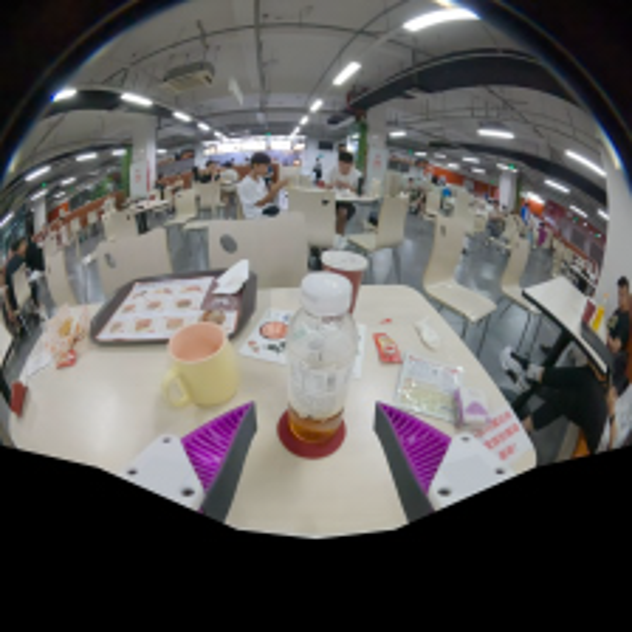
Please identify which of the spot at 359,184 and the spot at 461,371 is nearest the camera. spot at 461,371
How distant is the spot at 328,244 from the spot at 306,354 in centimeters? 171.3
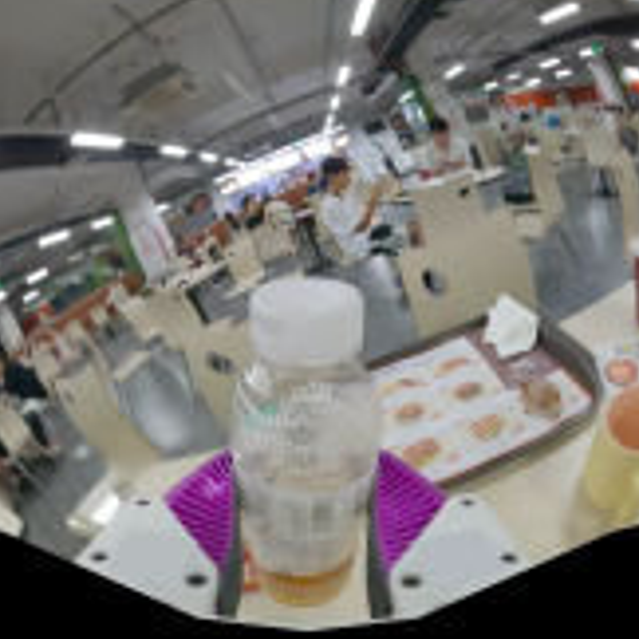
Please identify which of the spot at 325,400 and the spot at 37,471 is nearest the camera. spot at 325,400
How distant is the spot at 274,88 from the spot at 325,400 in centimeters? 751.2
